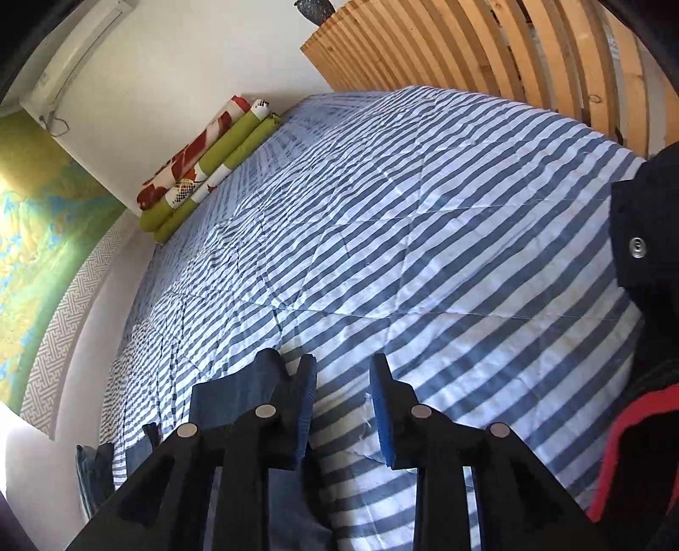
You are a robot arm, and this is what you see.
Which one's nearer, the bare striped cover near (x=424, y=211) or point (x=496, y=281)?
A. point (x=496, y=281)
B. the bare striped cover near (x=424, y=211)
A. point (x=496, y=281)
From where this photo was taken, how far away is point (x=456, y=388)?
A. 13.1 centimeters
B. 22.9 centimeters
A. 13.1 centimeters
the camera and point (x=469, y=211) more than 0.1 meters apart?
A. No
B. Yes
B. Yes
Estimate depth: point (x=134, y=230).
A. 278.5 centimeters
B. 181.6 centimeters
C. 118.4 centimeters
C. 118.4 centimeters
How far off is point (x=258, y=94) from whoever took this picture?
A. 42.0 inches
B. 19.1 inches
A. 42.0 inches
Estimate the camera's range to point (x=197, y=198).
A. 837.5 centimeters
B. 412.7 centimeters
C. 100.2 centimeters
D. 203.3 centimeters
C. 100.2 centimeters
